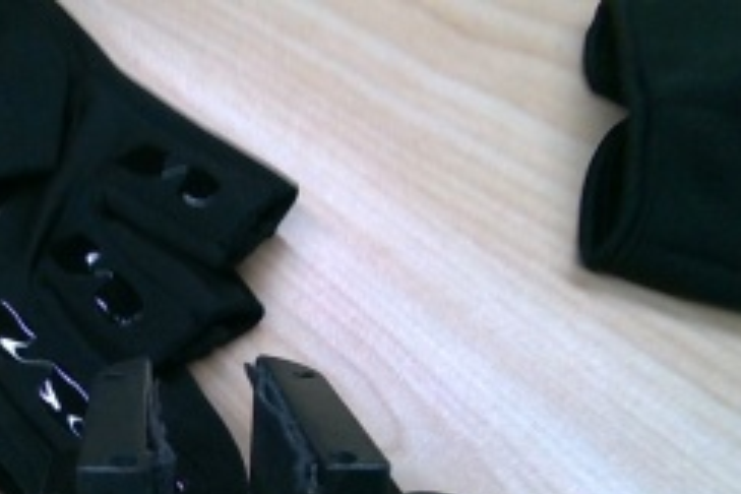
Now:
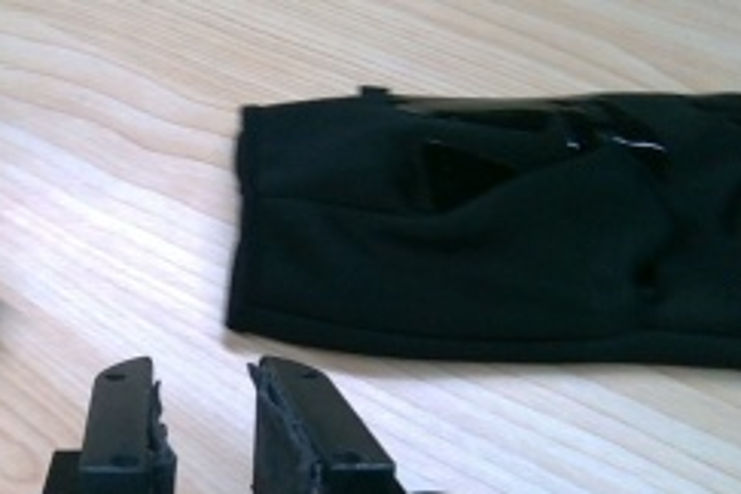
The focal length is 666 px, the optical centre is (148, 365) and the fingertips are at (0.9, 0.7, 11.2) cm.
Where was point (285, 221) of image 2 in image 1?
[692, 137]
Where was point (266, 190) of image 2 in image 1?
[666, 97]
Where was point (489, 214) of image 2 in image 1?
out of view
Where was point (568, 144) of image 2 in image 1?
out of view
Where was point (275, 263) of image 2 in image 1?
[676, 190]
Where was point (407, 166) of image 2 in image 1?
out of view
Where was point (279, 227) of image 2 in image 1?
[683, 145]
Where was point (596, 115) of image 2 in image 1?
out of view
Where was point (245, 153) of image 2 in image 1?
[629, 49]
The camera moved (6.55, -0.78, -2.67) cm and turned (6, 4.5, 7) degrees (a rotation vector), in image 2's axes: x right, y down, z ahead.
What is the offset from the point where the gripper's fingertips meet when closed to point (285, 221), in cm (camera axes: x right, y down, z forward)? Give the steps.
Match in image 1: (692, 137)
Lens distortion: small
With the camera's turn undone = (692, 137) rotated by (-6, -4.5, -7) degrees = (570, 167)
Disparity in x = 570 − 285 = 285 px
Pixels from centre = 570 − 148 = 422 px
Depth = (focal length × move right − pixels from centre × move ahead) ÷ disparity = (666 × 6.55 − 422 × (-2.67)) ÷ 285 = (4362.3 − (-1126.74)) ÷ 285 = 5489.04 ÷ 285 = 19.3 cm
Right of the camera = (x − centre x) × depth ÷ focal length = (285 − 148) × 19.3 ÷ 666 = 4.0 cm
Down from the camera = (y − centre y) × depth ÷ focal length = (221 − 365) × 19.3 ÷ 666 = -4.2 cm
From the fingertips = (right, down, depth) − fingertips = (4.0, -4.2, 19.3) − (0.9, 0.7, 11.2) = (3.1, -4.9, 8.1) cm
If I closed now, would that point be between the fingertips? no
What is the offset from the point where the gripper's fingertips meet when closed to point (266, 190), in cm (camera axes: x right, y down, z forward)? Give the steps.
Match in image 1: (666, 97)
Lens distortion: small
With the camera's turn undone = (666, 97) rotated by (-6, -4.5, -7) degrees = (541, 135)
Disparity in x = 541 − 266 = 275 px
Pixels from centre = 541 − 148 = 393 px
Depth = (focal length × move right − pixels from centre × move ahead) ÷ disparity = (666 × 6.55 − 393 × (-2.67)) ÷ 275 = (4362.3 − (-1049.31)) ÷ 275 = 5411.61 ÷ 275 = 19.7 cm
Right of the camera = (x − centre x) × depth ÷ focal length = (266 − 148) × 19.7 ÷ 666 = 3.5 cm
Down from the camera = (y − centre y) × depth ÷ focal length = (190 − 365) × 19.7 ÷ 666 = -5.2 cm
From the fingertips = (right, down, depth) − fingertips = (3.5, -5.2, 19.7) − (0.9, 0.7, 11.2) = (2.6, -5.9, 8.5) cm
If I closed now, would that point be between the fingertips? no
